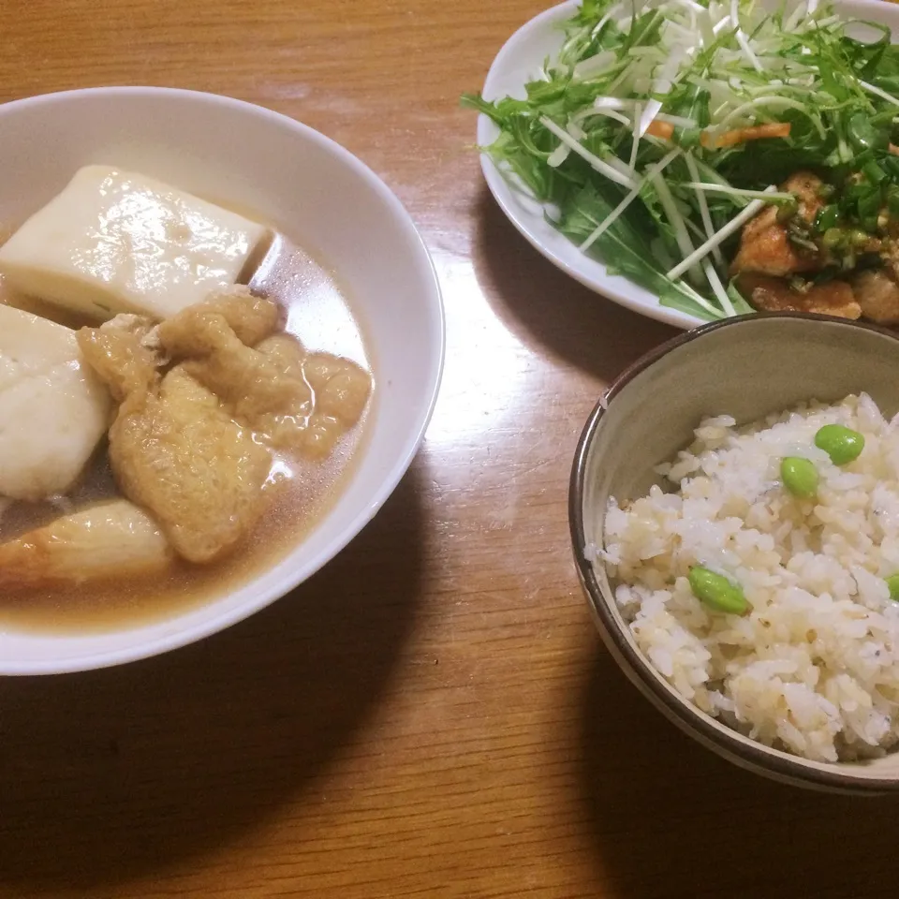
Pick the nearer of the carrot piece at <746, 135> and the fried tofu piece at <216, 413>.
the fried tofu piece
What's the distance from my viewpoint to the edamame bean at <717, 591>? Give it in inches.
about 10.3 inches
Which lies at a shorter distance from the camera: pixel <337, 61> or pixel <98, 559>?
pixel <98, 559>
Is pixel <186, 49> more distant from the camera than 40 inches? Answer yes or no.
no
Let me know the depth of pixel <67, 769>. Give it in inches.
about 10.9 inches
If you measured straight from the edamame bean at <717, 591> to the fried tofu piece at <216, 413> with a ruler, what would you get? Give it in inches.
about 5.2 inches
